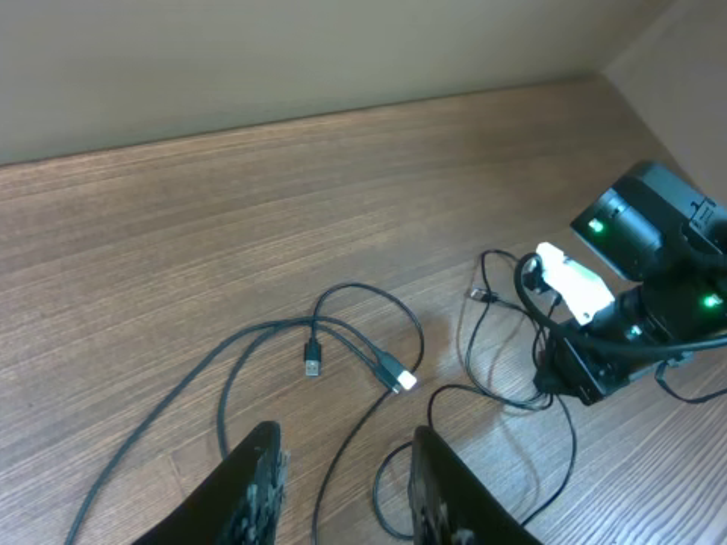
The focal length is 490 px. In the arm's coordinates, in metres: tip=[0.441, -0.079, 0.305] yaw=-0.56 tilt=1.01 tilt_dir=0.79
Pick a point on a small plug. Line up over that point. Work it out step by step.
Small plug: pixel (312, 347)
Spot straight below the gripper: (203, 523)
Error right in the picture ~ 0.075 m
Error up in the picture ~ 0.146 m
Picture right, in the arm's axes = (cos(yaw), sin(yaw)) = (cos(-0.56), sin(-0.56)) = (0.847, -0.531)
Picture up, in the arm's axes = (-sin(yaw), cos(yaw)) = (0.531, 0.847)
Move = error right * picture right + error up * picture up = 0.075 * (0.847, -0.531) + 0.146 * (0.531, 0.847) = (0.141, 0.084) m
Goal = tip + move = (0.441, -0.079) + (0.141, 0.084) = (0.582, 0.005) m
Distance to move = sqrt(0.141**2 + 0.084**2) = 0.164 m
Lined up already (within 0.02 m)? 0.164 >= 0.02, so no
